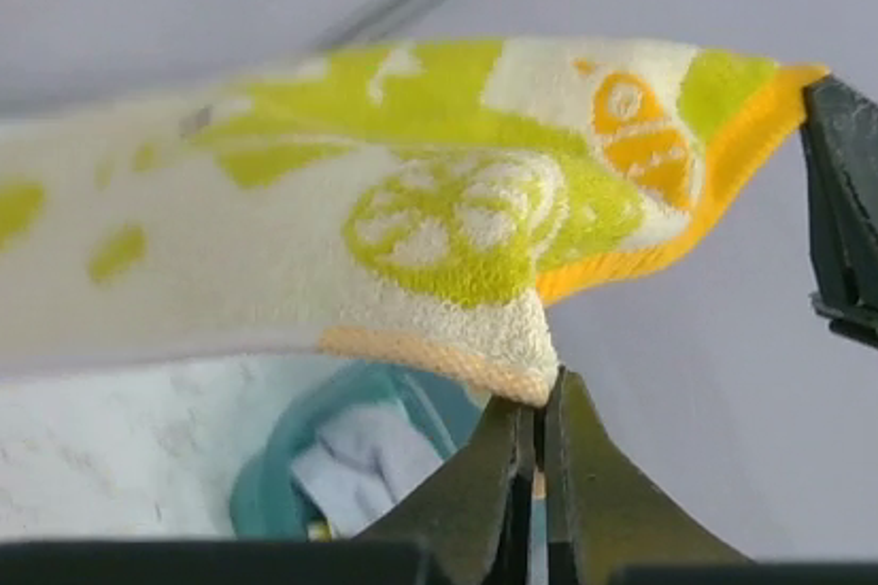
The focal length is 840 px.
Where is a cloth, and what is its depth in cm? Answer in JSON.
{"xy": [368, 460], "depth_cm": 69.0}
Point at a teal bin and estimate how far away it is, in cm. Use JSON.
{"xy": [268, 509], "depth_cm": 60.2}
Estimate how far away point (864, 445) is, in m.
0.766
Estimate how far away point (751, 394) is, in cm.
80.5
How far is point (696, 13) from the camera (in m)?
0.734
